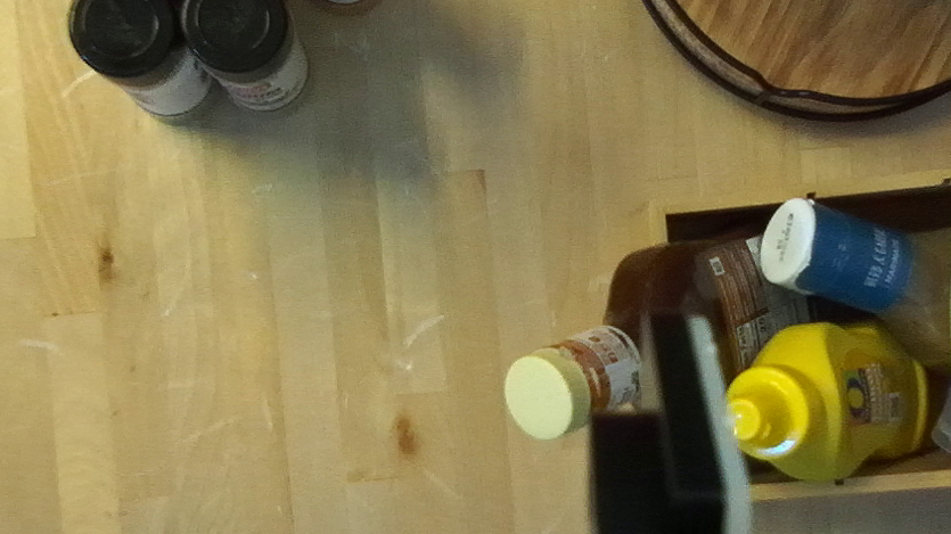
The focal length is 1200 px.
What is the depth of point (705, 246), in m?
0.546
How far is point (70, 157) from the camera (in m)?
0.601
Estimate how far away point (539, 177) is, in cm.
62.6
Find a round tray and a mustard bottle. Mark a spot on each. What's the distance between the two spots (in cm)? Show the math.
Round tray: at (835, 23), depth ≈ 61.6 cm
Mustard bottle: at (827, 408), depth ≈ 52.2 cm
Offset across the image ≈ 19.5 cm
Depth offset = 61.6 - 52.2 = 9.4 cm
Straight-line distance = √(offset across the image² + depth offset²) = √(19.5² + 9.4²) = 21.6 cm
